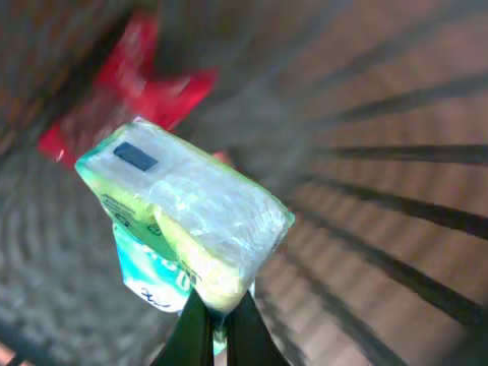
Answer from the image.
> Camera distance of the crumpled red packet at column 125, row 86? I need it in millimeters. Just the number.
261
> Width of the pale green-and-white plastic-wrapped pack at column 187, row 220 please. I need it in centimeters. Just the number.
3.2
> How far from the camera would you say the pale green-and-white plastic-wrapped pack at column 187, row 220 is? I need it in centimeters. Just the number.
7.9
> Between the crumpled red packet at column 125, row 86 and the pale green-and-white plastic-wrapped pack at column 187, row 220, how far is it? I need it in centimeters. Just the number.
21.3
